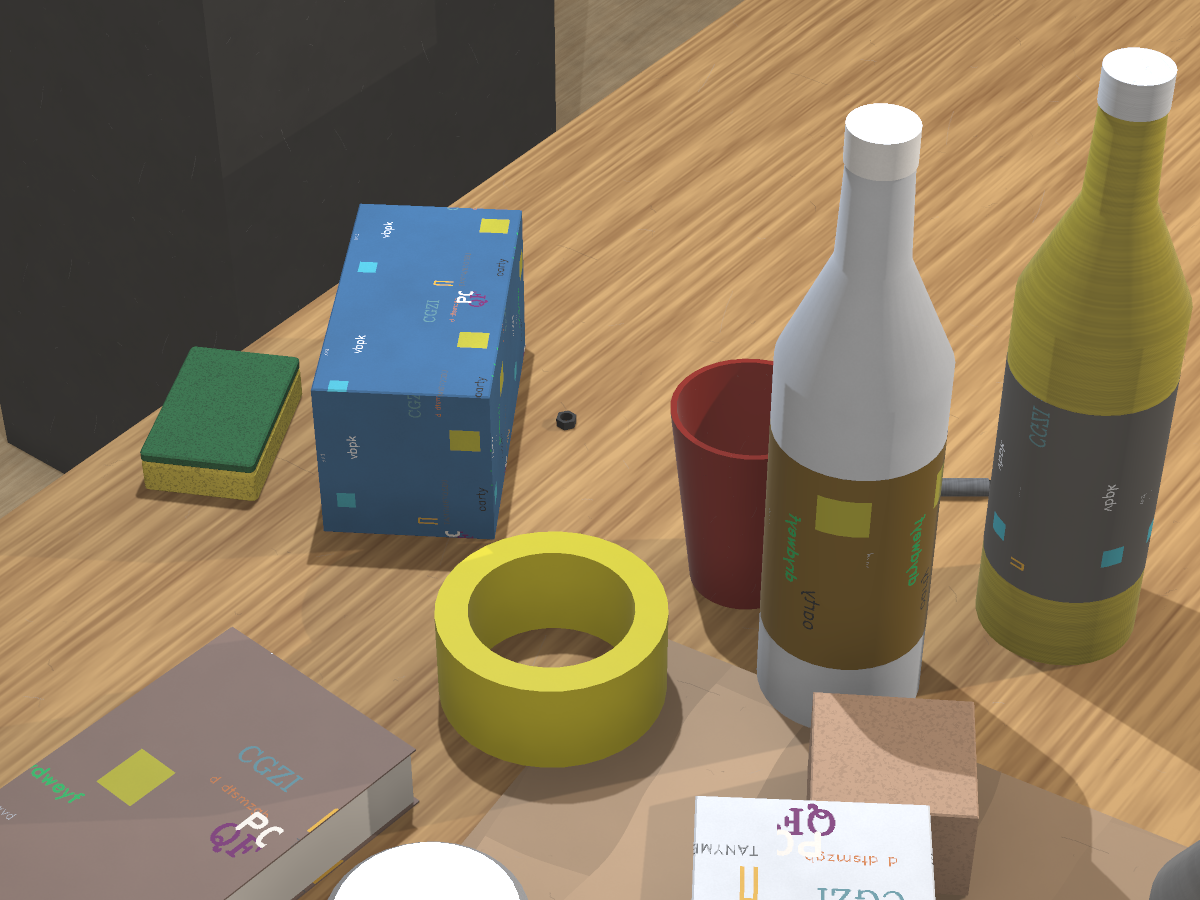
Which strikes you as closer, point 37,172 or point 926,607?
point 926,607

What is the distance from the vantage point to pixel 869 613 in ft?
3.62

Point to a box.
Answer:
[902,767]

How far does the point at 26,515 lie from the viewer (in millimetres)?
1267

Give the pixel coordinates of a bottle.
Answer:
(1089, 392)

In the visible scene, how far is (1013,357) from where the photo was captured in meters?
1.11

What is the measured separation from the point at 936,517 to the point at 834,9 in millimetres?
645

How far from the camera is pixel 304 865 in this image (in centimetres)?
107.0

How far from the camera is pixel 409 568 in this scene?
48.68 inches

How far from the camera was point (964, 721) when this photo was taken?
1085 mm

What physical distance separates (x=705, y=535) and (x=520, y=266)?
21.3 centimetres

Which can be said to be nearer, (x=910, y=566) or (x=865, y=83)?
(x=910, y=566)

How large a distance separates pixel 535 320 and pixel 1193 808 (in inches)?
18.46

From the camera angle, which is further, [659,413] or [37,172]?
[37,172]

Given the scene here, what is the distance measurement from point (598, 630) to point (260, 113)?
3.564 feet

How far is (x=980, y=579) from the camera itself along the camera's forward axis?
1.20m

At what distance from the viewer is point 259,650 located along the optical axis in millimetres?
1144

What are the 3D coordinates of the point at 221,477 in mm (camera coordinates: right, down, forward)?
(-190, 14, 1266)

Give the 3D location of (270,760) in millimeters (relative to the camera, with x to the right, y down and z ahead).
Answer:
(-142, 134, 1091)
